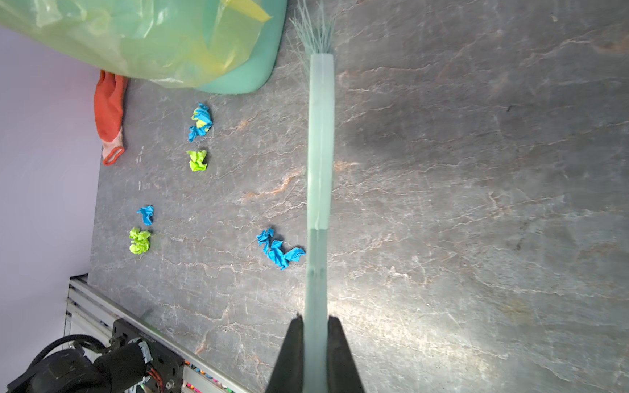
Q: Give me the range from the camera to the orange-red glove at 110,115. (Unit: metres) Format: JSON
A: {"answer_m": 0.499}
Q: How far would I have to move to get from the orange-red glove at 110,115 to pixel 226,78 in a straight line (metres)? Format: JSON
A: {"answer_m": 0.378}
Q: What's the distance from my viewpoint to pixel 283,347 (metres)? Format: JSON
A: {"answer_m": 0.077}
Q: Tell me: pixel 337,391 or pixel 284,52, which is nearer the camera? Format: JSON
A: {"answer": "pixel 337,391"}
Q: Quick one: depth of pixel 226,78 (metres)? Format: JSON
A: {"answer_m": 0.292}
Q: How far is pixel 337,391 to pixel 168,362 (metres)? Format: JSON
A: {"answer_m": 0.464}
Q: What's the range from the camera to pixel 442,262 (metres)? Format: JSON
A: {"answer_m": 0.237}
